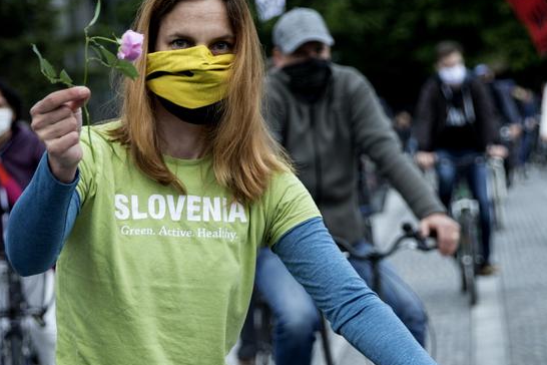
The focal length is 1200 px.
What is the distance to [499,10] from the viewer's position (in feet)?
115

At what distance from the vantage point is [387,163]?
4961 millimetres

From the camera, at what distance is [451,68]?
10.8 m

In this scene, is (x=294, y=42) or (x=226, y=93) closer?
(x=226, y=93)

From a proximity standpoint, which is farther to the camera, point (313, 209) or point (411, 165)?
point (411, 165)

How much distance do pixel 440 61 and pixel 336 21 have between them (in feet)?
81.3

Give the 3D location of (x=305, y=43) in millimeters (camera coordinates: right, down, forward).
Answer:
(135, -591, 5117)

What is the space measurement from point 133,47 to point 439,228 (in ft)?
7.50

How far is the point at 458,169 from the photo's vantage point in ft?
35.3

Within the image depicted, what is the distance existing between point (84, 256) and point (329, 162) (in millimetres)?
2834

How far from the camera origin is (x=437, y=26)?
3620 cm

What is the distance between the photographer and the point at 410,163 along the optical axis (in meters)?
4.95

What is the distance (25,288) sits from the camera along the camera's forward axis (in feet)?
19.6

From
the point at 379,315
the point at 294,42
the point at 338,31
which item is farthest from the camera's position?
the point at 338,31

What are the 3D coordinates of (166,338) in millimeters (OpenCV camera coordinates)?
(-213, 312, 2403)

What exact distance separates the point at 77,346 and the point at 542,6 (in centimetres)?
941

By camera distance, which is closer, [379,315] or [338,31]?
[379,315]

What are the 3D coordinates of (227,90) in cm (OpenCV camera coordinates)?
(-9, -19, 245)

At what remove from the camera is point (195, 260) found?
242cm

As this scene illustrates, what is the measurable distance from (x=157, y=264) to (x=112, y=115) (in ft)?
2.12

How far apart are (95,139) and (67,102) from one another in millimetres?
390

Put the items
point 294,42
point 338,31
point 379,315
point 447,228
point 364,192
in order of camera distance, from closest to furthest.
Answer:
point 379,315
point 447,228
point 294,42
point 364,192
point 338,31

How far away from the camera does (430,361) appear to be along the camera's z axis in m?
2.23
